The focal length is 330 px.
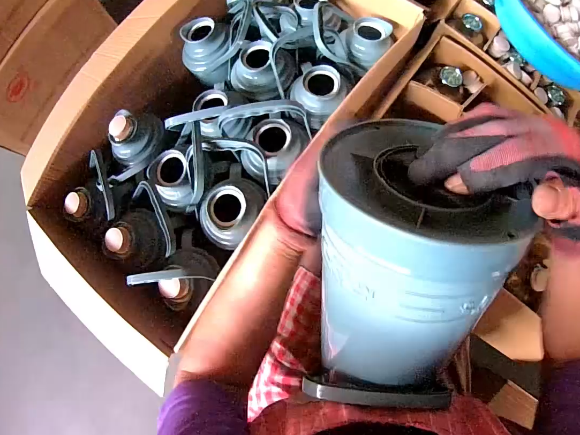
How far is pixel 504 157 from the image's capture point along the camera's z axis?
0.14 metres

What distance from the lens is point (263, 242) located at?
305mm

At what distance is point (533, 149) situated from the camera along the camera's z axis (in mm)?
138

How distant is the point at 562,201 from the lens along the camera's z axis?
0.414ft

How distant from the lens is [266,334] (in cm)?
31.2

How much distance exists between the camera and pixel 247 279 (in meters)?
0.30

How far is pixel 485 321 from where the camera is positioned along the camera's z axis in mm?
562

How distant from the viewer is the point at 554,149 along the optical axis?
13.4 centimetres
